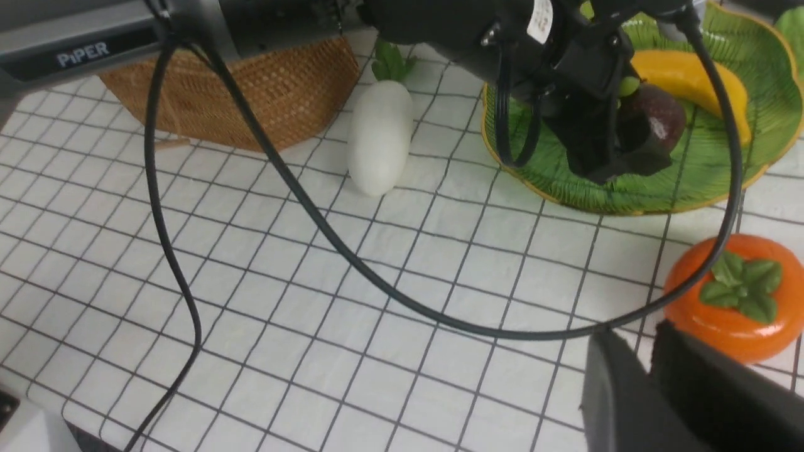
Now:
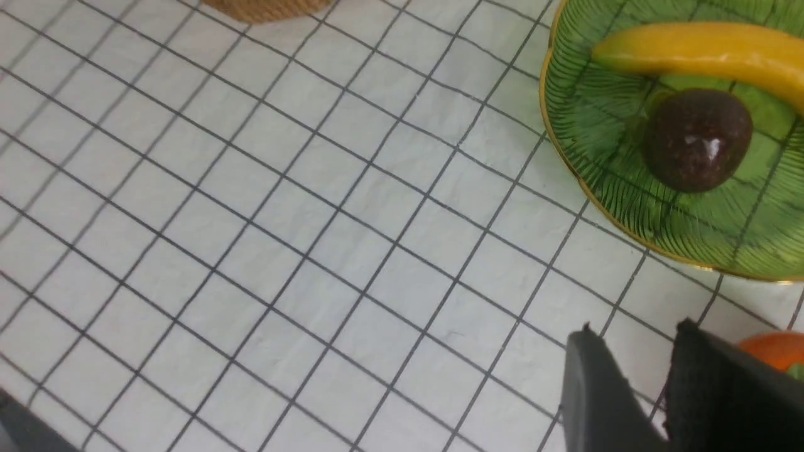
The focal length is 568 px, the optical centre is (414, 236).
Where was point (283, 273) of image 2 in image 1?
[320, 312]
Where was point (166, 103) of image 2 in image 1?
[218, 219]
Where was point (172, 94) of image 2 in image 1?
[222, 212]
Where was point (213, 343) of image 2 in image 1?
[274, 374]
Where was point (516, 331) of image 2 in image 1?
[509, 308]
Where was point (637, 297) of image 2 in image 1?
[600, 260]
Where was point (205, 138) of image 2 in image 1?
[249, 234]
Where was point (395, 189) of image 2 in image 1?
[394, 232]
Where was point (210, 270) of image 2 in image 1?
[265, 323]
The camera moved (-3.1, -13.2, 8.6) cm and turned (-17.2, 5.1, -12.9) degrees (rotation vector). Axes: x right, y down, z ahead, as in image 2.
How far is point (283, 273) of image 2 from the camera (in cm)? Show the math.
In image 1: (320, 312)
Lens distortion: small
Without the rotation = (320, 312) rotated by (17.2, -5.1, 12.9) degrees = (270, 112)
Parallax in y = 112 - 273 = -161 px
Pixels from centre = 112 - 236 = -124 px
Depth = (focal length × move down - pixels from centre × move ahead) / parallax = (568 × (-13.2) - (-124) × 8.6) / (-161) = (-7497.6 - (-1066.4)) / (-161) = -6431.2 / (-161) = 39.9 cm
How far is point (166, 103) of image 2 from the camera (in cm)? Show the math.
In image 1: (218, 219)
Lens distortion: small
Without the rotation = (218, 219) rotated by (17.2, -5.1, 12.9) degrees = (174, -17)
Parallax in y = -17 - 103 = -120 px
Pixels from centre = -17 - 236 = -253 px
Depth = (focal length × move down - pixels from centre × move ahead) / parallax = (568 × (-13.2) - (-253) × 8.6) / (-120) = (-7497.6 - (-2175.8)) / (-120) = -5321.8 / (-120) = 44.3 cm
